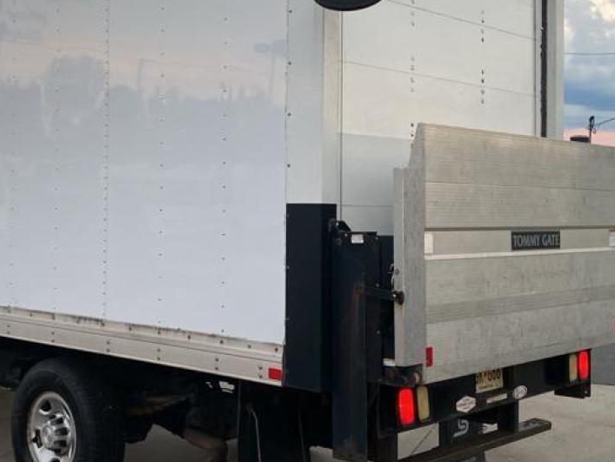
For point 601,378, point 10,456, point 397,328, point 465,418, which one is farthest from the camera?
point 601,378

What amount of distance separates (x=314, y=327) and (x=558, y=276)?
1473 mm

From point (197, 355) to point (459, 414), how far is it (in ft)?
4.15

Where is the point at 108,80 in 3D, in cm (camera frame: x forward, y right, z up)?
(484, -106, 80)

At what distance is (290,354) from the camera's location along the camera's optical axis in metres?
4.02

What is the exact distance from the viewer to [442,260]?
400 centimetres

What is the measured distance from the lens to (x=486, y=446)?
4.86 m

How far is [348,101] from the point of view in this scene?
4232mm

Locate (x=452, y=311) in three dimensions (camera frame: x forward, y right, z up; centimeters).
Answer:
(406, 62, -34)

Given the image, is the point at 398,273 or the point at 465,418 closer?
the point at 398,273

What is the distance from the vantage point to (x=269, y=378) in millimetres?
4084

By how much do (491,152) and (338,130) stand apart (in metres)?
0.75

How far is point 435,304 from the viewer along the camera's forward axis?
397 cm

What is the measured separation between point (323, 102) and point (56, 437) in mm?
2613

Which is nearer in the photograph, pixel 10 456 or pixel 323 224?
pixel 323 224

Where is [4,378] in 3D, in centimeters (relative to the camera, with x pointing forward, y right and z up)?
(593, -196, -96)

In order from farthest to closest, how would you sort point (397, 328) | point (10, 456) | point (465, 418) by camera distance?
1. point (10, 456)
2. point (465, 418)
3. point (397, 328)

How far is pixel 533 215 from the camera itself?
461 cm

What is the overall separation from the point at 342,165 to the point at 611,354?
7512 millimetres

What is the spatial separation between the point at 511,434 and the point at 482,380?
57 cm

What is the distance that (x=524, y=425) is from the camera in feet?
17.2

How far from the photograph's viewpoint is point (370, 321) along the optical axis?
3940mm

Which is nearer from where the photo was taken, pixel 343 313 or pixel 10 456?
pixel 343 313
